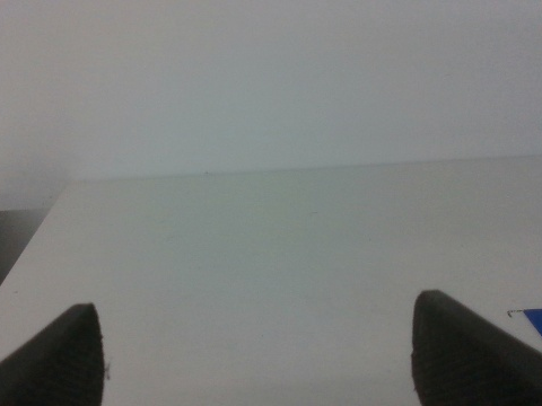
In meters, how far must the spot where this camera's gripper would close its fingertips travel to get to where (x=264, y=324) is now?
0.28

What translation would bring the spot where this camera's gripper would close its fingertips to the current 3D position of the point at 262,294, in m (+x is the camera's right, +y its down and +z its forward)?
(-0.006, 0.047, 0.302)

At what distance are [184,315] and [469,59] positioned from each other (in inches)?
17.42

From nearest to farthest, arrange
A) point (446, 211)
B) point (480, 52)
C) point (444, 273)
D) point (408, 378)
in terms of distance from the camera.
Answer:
1. point (408, 378)
2. point (444, 273)
3. point (446, 211)
4. point (480, 52)

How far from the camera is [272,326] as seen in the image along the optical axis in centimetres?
38.5

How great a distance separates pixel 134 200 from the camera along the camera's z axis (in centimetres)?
60.2

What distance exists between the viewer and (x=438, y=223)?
0.52m

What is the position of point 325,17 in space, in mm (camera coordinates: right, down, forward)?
(61, -207, 574)

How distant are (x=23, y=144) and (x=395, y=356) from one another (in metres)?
0.50

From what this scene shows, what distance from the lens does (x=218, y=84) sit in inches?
23.53

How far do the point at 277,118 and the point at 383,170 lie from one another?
0.15 metres

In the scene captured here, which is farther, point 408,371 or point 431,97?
point 431,97

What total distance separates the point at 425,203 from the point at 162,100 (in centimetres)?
32.3

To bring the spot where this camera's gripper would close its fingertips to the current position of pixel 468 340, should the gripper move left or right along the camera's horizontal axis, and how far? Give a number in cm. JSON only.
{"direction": "right", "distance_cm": 3.7}

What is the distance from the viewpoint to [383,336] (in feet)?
1.22

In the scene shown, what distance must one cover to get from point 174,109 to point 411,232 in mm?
307

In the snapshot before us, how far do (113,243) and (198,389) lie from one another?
0.22 meters

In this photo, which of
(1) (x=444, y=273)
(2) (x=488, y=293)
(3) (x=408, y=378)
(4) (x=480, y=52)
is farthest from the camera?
(4) (x=480, y=52)

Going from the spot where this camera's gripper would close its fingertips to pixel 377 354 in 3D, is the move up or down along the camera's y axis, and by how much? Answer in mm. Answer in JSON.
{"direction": "down", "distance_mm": 75}

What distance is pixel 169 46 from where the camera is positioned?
57.6 centimetres

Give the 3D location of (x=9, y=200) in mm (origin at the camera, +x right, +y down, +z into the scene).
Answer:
(-336, -4, 648)

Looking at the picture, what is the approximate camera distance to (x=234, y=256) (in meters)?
0.47

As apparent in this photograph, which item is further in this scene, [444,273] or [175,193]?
[175,193]

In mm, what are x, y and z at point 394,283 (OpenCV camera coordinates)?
(102, 67, 429)

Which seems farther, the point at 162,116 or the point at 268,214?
the point at 162,116

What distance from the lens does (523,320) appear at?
0.38 meters

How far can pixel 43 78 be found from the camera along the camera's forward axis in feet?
1.91
